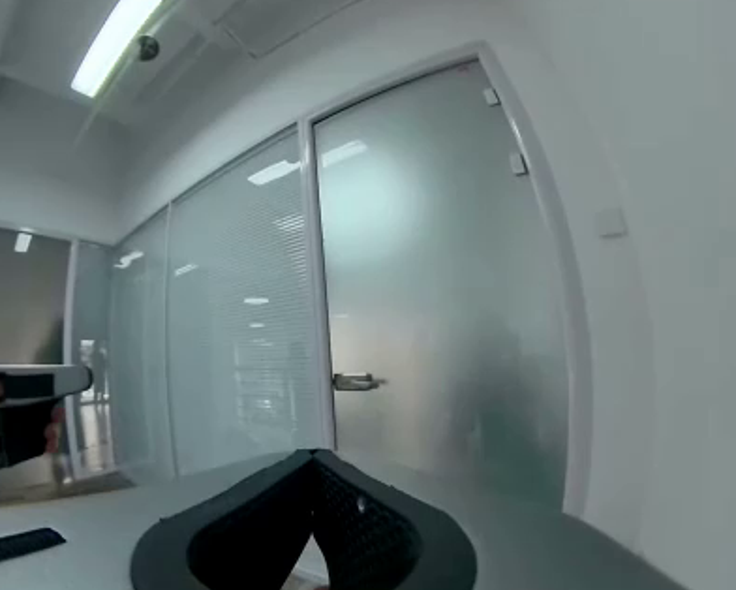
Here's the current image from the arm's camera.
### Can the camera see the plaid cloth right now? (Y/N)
N

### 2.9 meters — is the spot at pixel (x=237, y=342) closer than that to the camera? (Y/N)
Y

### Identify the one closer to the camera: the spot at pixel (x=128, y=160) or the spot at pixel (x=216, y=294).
the spot at pixel (x=216, y=294)

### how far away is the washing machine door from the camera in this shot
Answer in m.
No washing machine door in view, so I can't say.

